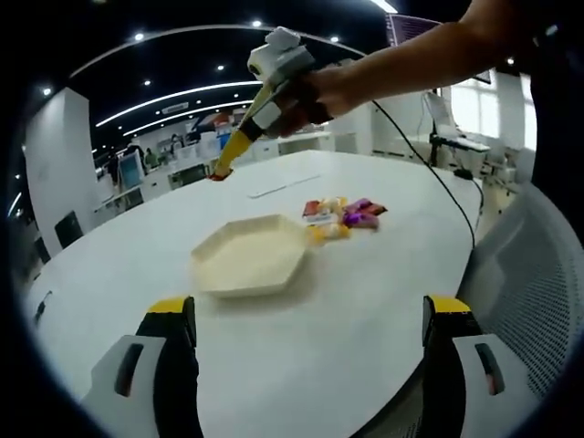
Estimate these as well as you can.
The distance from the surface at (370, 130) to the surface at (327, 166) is 161.8 inches.
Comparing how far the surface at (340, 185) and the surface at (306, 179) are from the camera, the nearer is the surface at (340, 185).
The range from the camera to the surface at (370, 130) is 165.3 inches.
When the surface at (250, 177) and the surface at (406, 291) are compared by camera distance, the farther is the surface at (250, 177).
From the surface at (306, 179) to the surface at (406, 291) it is 22.7 inches.
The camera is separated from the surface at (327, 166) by 34.6 inches.
